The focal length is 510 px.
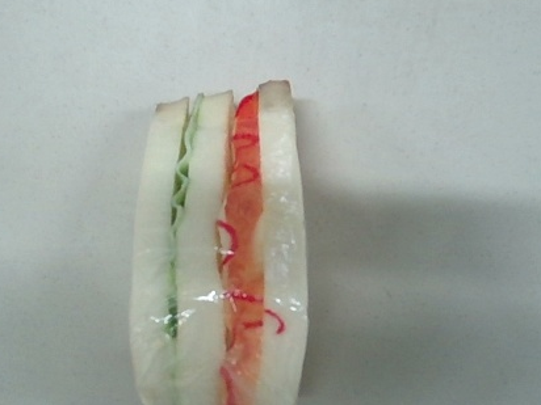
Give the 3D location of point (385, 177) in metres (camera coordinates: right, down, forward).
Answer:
(0.046, -0.010, 0.205)

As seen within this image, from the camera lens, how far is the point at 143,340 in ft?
0.436

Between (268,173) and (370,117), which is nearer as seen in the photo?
(268,173)

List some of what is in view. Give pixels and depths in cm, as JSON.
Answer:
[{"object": "sandwich", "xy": [218, 308], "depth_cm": 13.5}, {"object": "cream tray", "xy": [490, 190], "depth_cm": 20.4}]

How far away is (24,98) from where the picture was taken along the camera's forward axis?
206 mm

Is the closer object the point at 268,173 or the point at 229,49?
the point at 268,173

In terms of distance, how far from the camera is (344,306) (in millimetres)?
215

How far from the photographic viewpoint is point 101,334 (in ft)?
0.729

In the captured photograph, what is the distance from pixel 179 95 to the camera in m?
0.203

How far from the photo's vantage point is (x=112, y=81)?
0.668 ft

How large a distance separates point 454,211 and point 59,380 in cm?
19.0

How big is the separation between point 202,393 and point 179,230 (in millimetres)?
47

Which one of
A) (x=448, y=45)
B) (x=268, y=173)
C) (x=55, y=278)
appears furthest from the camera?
(x=55, y=278)

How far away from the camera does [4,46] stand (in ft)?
0.666

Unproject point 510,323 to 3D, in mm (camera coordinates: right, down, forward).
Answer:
(101, 51, 213)

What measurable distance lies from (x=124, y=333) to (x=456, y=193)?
0.503 feet

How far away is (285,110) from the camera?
0.175 meters

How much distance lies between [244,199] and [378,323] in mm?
98
